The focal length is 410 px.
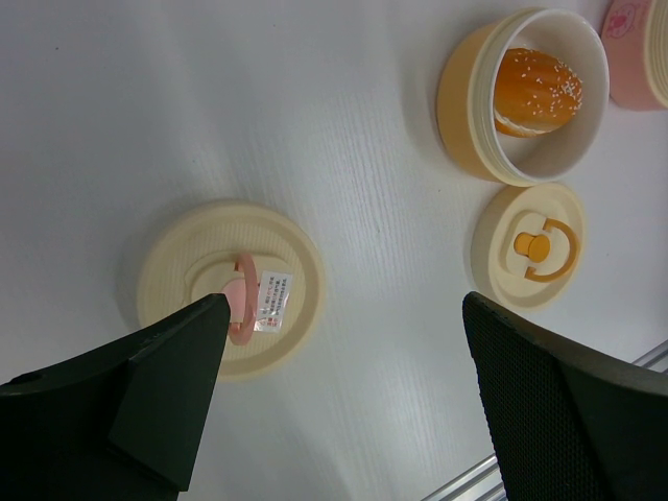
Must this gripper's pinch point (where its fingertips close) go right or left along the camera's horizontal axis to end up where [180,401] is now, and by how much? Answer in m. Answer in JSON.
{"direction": "left", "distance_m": 0.043}

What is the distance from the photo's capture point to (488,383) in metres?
0.122

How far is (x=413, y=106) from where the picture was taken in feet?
0.935

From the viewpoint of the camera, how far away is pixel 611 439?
0.065m

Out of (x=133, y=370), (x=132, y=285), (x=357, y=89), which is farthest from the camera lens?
(x=357, y=89)

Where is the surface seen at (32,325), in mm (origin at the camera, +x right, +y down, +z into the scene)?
(-167, 40, 220)

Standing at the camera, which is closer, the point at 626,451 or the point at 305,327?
the point at 626,451

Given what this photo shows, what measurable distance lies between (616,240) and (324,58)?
0.349 m

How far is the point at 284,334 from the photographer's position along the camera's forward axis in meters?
0.272

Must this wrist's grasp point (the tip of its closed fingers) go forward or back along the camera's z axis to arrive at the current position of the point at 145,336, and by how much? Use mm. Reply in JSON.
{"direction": "back", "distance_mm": 49}

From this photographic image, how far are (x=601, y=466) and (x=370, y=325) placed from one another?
0.244 metres

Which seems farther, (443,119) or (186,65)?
(443,119)

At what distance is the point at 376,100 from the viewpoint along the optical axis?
27.3cm

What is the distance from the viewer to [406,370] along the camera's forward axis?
336 mm

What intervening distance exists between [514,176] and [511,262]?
0.087 meters

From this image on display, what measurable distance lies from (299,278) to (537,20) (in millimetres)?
227

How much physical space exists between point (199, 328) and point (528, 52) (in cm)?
26.2

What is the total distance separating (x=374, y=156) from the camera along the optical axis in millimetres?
281

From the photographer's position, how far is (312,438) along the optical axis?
0.312 meters

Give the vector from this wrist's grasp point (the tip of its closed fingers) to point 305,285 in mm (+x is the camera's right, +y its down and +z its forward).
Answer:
(-24, 4, 122)

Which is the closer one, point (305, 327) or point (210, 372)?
point (210, 372)

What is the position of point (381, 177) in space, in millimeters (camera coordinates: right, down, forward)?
(30, -52, 287)

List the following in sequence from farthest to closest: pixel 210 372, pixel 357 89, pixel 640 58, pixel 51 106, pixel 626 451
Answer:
1. pixel 640 58
2. pixel 357 89
3. pixel 51 106
4. pixel 210 372
5. pixel 626 451

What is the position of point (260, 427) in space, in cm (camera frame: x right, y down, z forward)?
(-5.7, 12.6, 29.1)

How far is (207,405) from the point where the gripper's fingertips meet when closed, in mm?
56

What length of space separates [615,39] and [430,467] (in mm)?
401

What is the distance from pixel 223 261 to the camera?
243 mm
